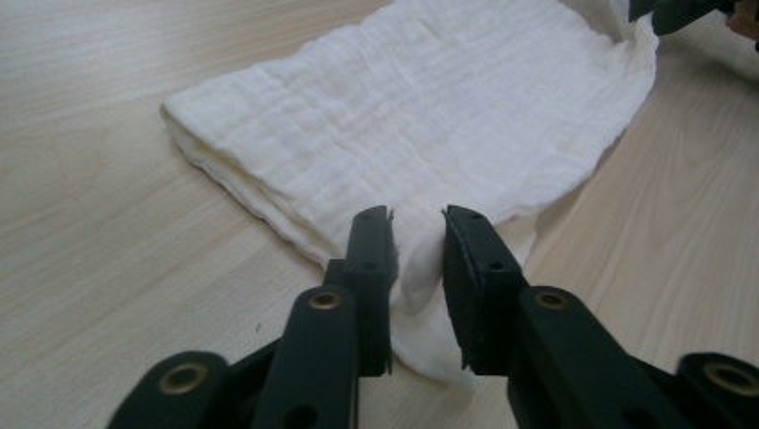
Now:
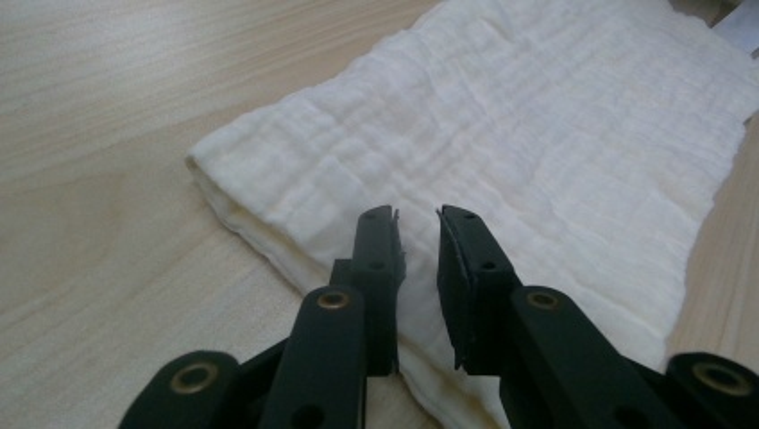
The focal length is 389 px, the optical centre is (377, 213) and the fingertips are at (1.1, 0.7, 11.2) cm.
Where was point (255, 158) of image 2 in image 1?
[212, 106]
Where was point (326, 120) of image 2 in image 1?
[275, 83]
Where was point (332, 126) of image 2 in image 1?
[279, 87]
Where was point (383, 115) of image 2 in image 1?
[322, 81]
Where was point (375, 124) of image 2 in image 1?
[314, 87]
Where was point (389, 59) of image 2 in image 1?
[331, 43]
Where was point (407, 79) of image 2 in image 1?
[343, 56]
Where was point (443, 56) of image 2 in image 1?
[378, 43]
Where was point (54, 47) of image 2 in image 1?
[49, 32]
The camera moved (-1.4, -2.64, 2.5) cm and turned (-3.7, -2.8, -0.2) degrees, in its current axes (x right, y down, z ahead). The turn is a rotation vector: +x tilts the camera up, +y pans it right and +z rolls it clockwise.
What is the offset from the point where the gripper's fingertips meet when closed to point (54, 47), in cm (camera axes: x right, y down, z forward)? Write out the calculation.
In image 1: (49, 32)
Lens distortion: small
Corrected for the turn = (49, 32) rotated by (3.7, 2.8, 0.2) degrees = (71, 7)
Parallax in y = 7 - 47 = -40 px
Pixels from centre = 7 - 213 = -206 px
Depth = (focal length * move down - pixels from centre * move ahead) / parallax = (389 * (-2.64) - (-206) * 2.5) / (-40) = (-1026.96 - (-515)) / (-40) = -511.96 / (-40) = 12.8 cm
Right of the camera = (x - centre x) * depth / focal length = (54 - 377) * 12.8 / 389 = -10.6 cm
Down from the camera = (y - centre y) * depth / focal length = (47 - 213) * 12.8 / 389 = -5.5 cm
Offset = (right, down, depth) - fingertips = (-10.6, -5.5, 12.8) - (1.1, 0.7, 11.2) = (-11.7, -6.2, 1.6) cm
Would the fingertips close on that exact spot? no
